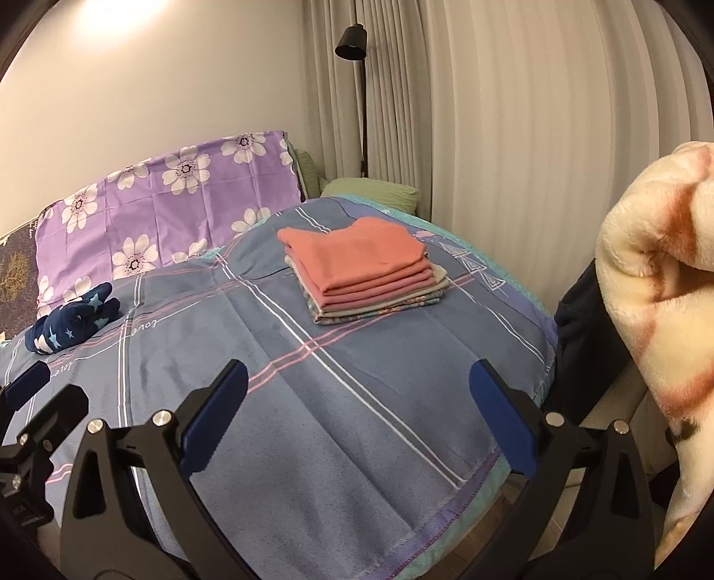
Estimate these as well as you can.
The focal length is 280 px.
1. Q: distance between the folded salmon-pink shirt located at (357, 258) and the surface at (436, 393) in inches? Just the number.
8.8
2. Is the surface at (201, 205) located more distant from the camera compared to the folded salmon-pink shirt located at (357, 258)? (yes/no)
yes
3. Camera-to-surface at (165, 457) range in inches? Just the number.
1.8
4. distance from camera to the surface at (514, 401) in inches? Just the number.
2.9
